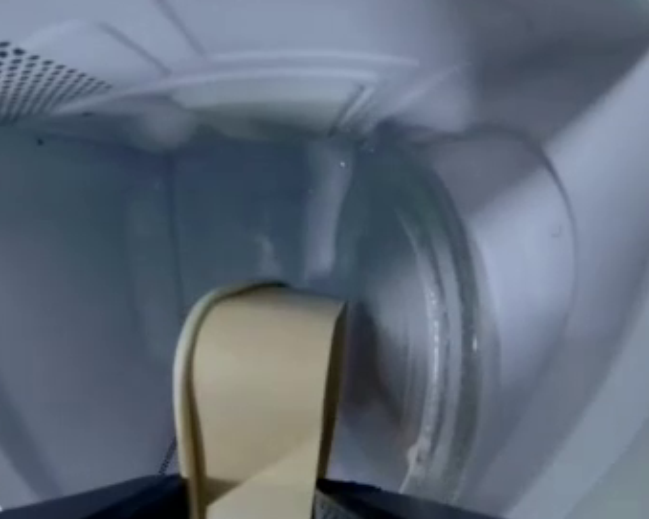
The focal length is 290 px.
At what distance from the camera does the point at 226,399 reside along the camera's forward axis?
0.071 metres

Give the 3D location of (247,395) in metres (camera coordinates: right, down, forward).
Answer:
(-0.020, 0.037, 0.072)

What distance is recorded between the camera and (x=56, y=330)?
0.121 metres

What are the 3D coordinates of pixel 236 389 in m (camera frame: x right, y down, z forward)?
(-0.024, 0.036, 0.072)

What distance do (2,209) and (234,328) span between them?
140mm

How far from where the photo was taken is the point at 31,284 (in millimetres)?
108

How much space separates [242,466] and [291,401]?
0.027 meters

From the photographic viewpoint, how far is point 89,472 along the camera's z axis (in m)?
0.117

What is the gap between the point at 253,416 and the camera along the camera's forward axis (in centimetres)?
7.1

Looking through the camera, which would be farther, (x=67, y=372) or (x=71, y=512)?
(x=67, y=372)

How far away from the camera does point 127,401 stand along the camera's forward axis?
178 millimetres

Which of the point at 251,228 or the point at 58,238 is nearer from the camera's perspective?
the point at 58,238

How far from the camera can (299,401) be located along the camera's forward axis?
0.073 m

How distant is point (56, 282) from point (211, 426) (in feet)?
0.476

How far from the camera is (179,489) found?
6.2cm

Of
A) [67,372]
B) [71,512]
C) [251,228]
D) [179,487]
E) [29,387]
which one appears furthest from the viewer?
[251,228]

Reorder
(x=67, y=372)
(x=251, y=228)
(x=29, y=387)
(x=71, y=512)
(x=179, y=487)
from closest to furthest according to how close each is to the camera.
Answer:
(x=71, y=512), (x=179, y=487), (x=29, y=387), (x=67, y=372), (x=251, y=228)

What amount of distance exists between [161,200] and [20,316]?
173 millimetres

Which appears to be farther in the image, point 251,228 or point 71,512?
point 251,228

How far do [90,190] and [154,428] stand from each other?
218 mm

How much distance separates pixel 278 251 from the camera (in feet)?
0.899

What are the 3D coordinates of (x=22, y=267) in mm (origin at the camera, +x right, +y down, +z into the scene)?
(-156, -7, 103)

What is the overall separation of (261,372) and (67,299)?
15.5 cm
